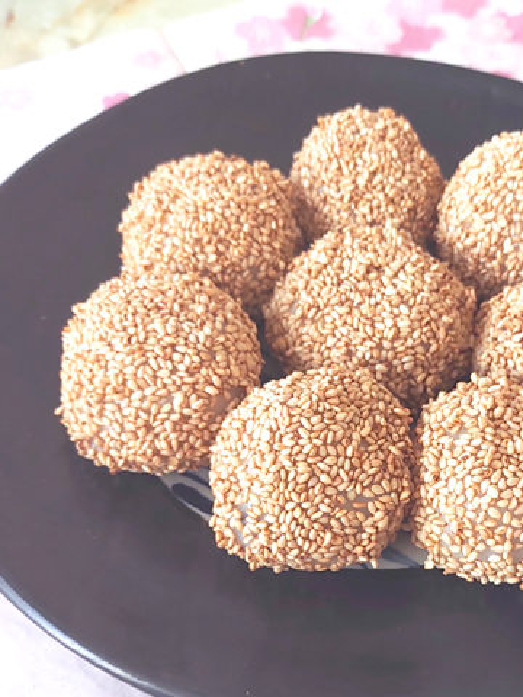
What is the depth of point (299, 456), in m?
0.153
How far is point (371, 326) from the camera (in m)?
0.181
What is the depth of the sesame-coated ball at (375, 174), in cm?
24.6
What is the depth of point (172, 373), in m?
0.167
